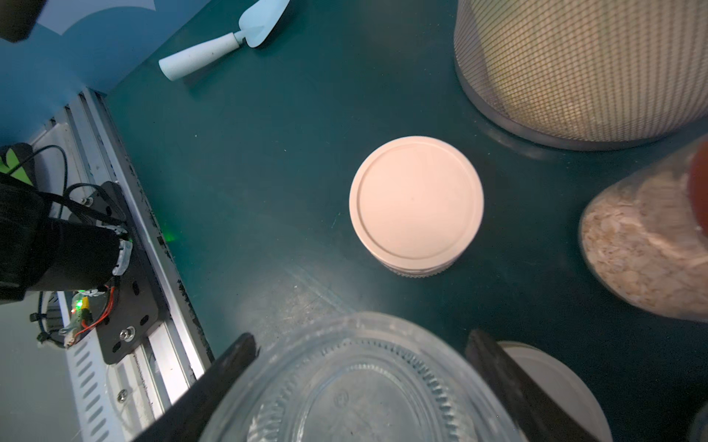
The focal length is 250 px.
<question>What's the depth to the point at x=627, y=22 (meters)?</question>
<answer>0.119 meters</answer>
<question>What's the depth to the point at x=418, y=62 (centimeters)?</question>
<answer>27.3 centimeters</answer>
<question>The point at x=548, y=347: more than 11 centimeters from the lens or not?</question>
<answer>yes</answer>
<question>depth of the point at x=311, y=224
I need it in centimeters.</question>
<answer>24.5 centimeters</answer>
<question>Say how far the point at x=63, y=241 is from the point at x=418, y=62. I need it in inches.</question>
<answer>14.9 inches</answer>
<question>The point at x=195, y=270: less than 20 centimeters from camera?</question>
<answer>no</answer>
